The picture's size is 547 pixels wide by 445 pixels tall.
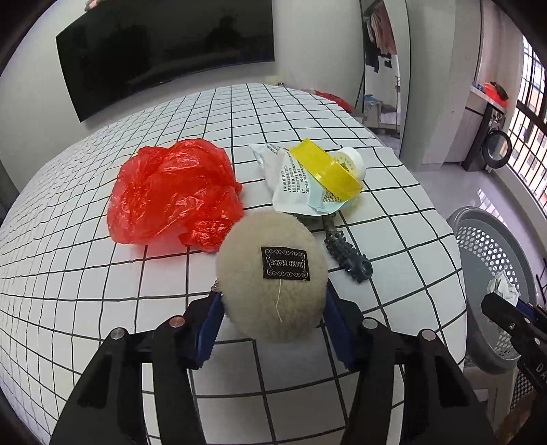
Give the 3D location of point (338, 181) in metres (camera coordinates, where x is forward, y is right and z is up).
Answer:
(0.147, 0.048, 0.035)

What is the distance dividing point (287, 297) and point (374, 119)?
168.4cm

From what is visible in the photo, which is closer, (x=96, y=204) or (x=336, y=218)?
(x=336, y=218)

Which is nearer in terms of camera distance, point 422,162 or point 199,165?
point 199,165

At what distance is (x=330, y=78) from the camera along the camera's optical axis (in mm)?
1131

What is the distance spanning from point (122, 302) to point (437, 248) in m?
0.291

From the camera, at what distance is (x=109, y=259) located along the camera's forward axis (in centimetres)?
16.5

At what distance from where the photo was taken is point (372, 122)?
1.334 metres

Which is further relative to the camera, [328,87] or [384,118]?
[384,118]

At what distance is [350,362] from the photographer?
2.42 inches

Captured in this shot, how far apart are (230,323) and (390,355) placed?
10.6 centimetres

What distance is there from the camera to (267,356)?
0.384 ft

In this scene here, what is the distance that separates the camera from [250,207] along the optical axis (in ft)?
0.643

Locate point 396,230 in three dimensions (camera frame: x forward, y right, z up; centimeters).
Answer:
(17.1, 11.4, -0.1)

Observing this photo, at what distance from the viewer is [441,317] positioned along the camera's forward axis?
0.117m

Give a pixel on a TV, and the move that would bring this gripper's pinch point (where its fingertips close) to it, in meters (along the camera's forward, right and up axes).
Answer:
[164,65], offset (0.693, -0.646, 1.000)

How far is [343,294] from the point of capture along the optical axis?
14.0 centimetres

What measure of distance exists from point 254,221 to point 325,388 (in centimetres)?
11.3
